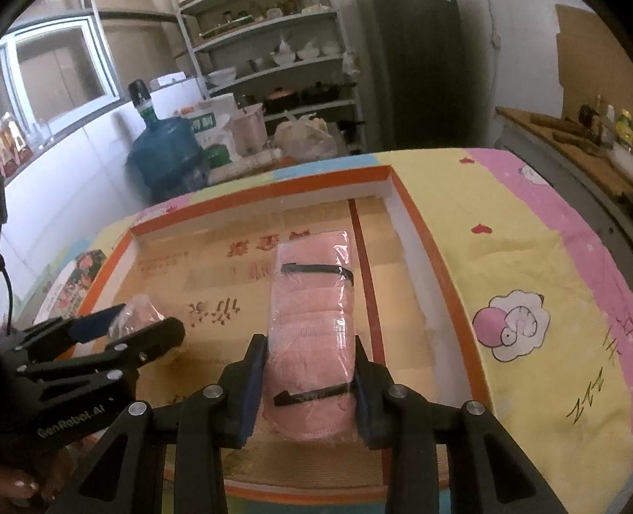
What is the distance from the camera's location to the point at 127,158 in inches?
29.39

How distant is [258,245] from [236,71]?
1.861m

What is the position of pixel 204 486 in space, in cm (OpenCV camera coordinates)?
(-2.4, 4.9, 3.5)

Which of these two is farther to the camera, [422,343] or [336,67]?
[336,67]

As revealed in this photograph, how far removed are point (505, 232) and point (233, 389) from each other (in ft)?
0.723

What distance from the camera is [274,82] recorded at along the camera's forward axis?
1.627m

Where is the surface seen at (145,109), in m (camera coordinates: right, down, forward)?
(-0.600, -0.546, 0.669)

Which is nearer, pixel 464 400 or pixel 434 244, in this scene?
pixel 464 400

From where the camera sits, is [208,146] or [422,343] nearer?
[422,343]

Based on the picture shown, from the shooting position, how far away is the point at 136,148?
2.386 feet

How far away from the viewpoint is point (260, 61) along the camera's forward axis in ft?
4.573

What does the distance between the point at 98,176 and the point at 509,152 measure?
41.55 inches

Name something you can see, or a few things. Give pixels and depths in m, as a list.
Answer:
- pastel cartoon cloth (523, 281): 0.139 m

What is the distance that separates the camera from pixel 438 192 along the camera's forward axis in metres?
0.230

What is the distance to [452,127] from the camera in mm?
1455

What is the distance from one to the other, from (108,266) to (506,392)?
35.0 centimetres

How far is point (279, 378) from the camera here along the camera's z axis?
0.299ft

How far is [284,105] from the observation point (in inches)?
62.16
